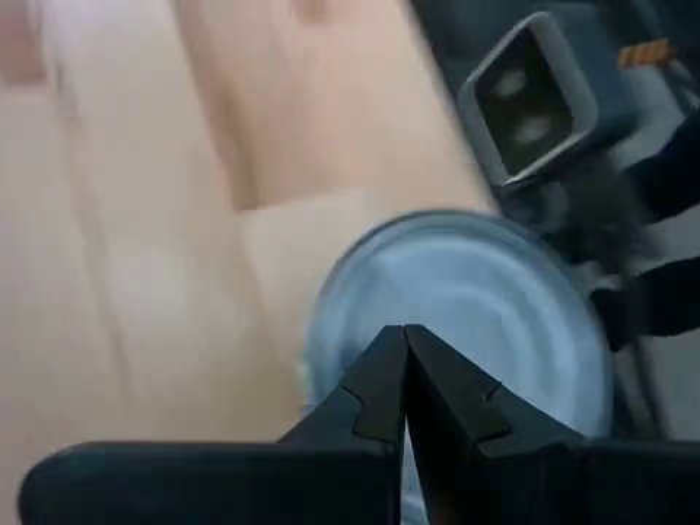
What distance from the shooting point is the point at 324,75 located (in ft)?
0.592

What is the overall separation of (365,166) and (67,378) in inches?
4.49

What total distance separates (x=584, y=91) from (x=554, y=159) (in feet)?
0.072

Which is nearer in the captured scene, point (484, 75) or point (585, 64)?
point (585, 64)

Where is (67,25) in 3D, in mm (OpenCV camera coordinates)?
(-95, -80, 161)

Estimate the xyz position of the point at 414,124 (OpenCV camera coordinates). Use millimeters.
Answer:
(25, -54, 183)

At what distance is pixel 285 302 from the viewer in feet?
0.493

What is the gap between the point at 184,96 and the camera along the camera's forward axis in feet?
0.536

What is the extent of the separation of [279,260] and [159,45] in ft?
0.288

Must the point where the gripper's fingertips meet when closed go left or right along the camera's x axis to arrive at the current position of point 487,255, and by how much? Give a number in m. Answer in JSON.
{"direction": "right", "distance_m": 0.024}

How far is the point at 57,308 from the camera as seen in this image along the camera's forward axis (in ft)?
0.440

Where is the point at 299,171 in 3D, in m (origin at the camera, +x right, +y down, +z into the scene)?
(-0.017, -0.032, 0.165)

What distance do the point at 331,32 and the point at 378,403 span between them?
163 mm

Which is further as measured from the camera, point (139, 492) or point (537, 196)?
point (537, 196)

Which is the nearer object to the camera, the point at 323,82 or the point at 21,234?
the point at 21,234

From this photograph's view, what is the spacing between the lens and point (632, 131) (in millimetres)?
144

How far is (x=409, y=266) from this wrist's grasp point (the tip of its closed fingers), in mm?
29

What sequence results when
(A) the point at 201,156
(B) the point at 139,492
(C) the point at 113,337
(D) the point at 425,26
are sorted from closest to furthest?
(B) the point at 139,492 → (C) the point at 113,337 → (A) the point at 201,156 → (D) the point at 425,26

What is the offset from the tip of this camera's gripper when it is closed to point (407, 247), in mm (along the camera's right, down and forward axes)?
(3, -24, 23)

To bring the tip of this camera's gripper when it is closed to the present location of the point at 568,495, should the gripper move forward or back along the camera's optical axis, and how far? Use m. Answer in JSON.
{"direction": "back", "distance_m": 0.072}

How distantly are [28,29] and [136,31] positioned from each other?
32mm

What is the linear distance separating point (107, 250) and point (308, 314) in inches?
2.48

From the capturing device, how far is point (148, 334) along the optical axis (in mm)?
138

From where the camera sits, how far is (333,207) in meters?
0.164

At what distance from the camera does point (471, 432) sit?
0.060 meters

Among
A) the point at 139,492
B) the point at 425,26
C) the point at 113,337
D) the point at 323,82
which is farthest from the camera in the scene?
the point at 425,26

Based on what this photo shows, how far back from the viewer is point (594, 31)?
5.67 inches
